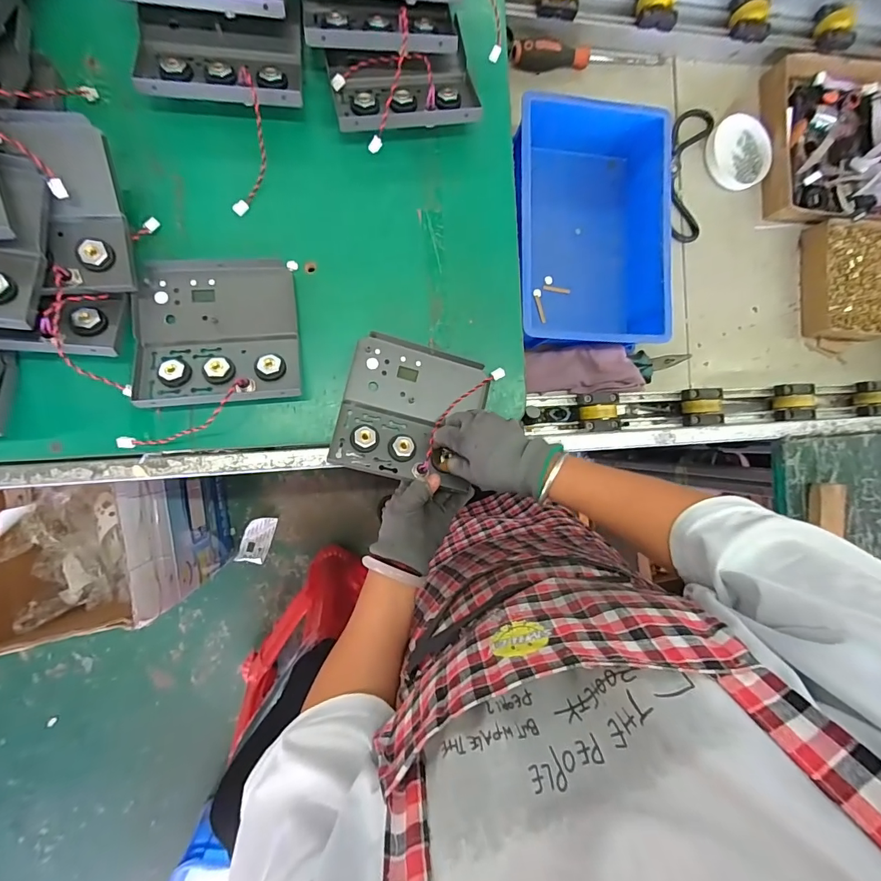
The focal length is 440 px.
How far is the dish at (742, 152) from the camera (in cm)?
66.5
